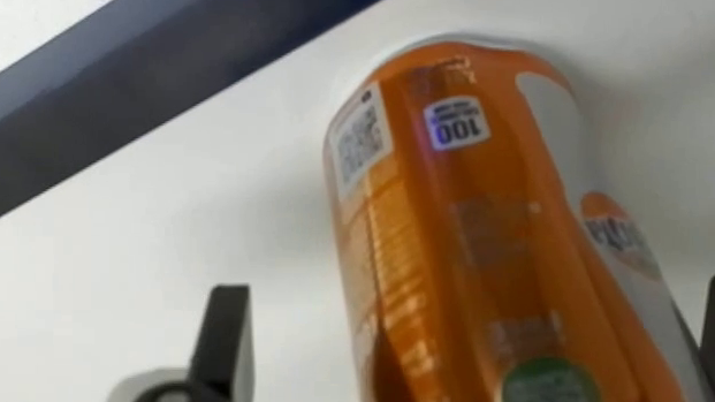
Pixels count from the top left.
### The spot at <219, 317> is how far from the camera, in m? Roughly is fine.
0.15 metres.

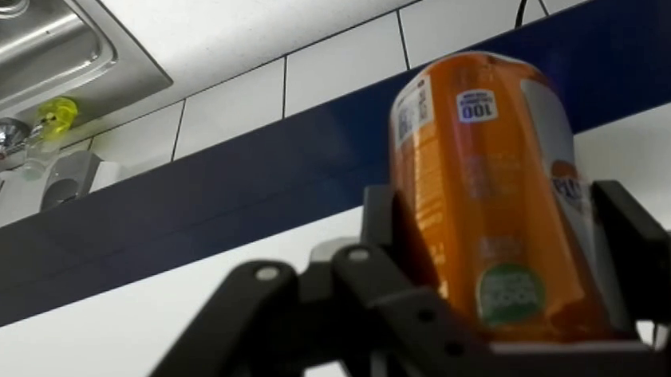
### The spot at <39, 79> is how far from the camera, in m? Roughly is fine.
1.04 metres.

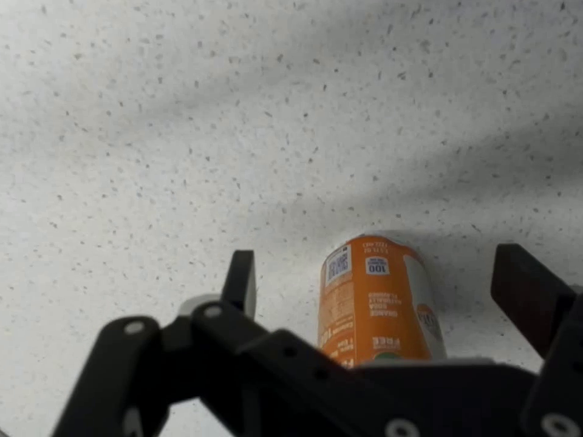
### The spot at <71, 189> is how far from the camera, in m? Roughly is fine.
0.24 metres.

